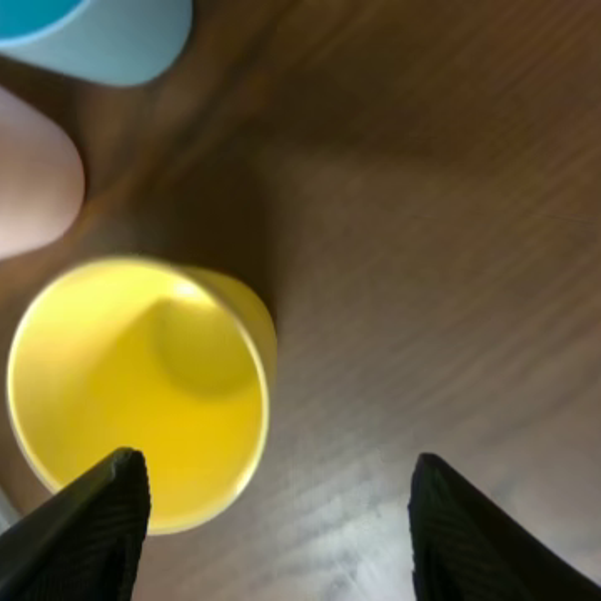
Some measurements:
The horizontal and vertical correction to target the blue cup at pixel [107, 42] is 0.05 metres to the left and 0.07 metres up.
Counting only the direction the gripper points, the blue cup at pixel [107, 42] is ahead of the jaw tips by 0.11 metres.
